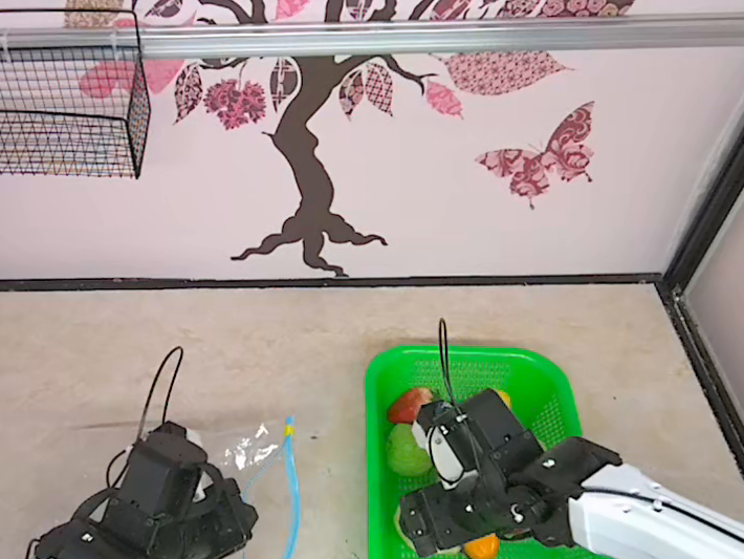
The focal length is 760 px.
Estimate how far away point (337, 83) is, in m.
1.025
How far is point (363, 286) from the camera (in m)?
1.235
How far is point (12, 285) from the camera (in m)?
1.275
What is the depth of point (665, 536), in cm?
53.3
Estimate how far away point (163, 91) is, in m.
1.025
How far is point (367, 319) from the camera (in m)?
1.197
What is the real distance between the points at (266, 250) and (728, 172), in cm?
68.8
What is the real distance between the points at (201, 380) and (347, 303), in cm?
26.6
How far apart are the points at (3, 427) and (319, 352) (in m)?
0.469
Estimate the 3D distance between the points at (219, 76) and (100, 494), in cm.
61.4
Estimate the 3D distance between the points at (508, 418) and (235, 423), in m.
0.474
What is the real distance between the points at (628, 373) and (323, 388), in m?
0.450
